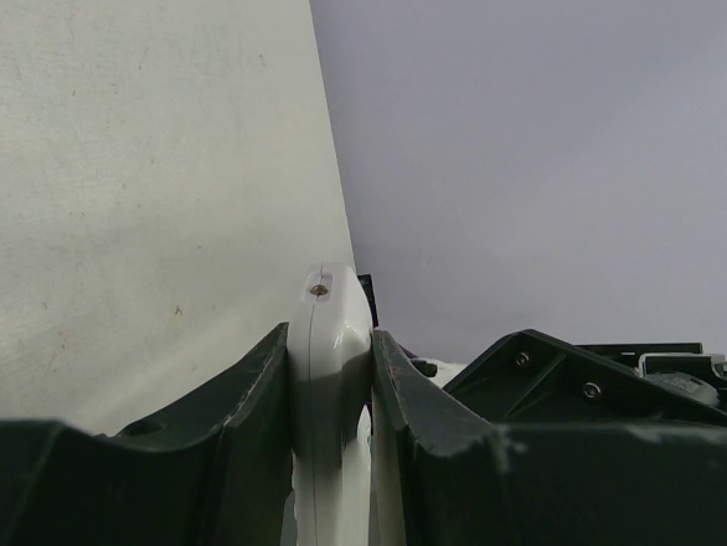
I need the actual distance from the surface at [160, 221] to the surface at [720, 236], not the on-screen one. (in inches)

My estimate is 27.7 in.

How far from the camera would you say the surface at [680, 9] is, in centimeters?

Roughly 60.7 cm.

